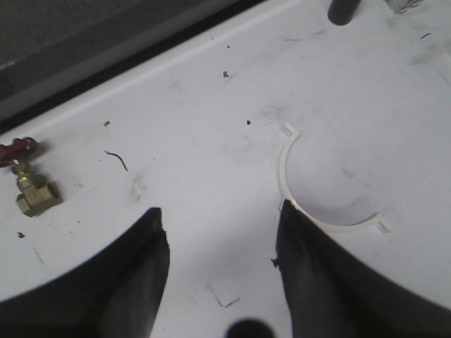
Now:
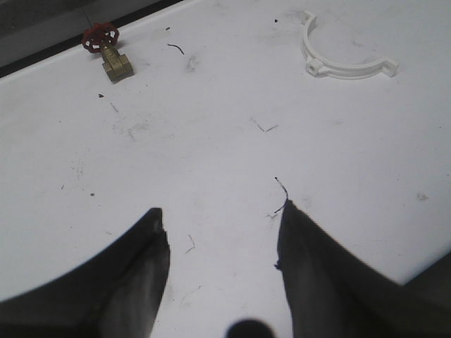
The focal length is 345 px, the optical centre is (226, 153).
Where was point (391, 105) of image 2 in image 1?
hidden
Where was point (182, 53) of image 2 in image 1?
[125, 169]
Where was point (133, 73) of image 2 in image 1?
[61, 199]
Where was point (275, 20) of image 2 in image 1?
[248, 122]
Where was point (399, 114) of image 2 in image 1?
hidden
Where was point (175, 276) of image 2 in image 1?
out of view
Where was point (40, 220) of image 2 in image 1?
out of view
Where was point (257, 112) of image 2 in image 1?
[216, 276]
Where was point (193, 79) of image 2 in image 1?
[138, 214]
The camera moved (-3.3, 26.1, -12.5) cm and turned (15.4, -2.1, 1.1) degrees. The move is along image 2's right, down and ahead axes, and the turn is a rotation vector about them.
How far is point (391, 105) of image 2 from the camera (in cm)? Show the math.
Match in image 1: hidden, so can't triangulate
Estimated depth ≈ 41.2 cm
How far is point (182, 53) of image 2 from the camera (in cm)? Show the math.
Match in image 1: (125, 169)
Lens distortion: small
Corrected for the turn = (125, 169) rotated by (-15.4, 2.1, -1.1) degrees = (135, 267)
Disparity in y = 267 - 53 = 214 px
Pixels from centre = 267 - 153 = 114 px
Depth = (focal length · move down - pixels from centre · move ahead) / disparity = (345 · 26.1 - 114 · (-12.5)) / 214 = (9004.5 - (-1425)) / 214 = 10429.5 / 214 = 48.7 cm
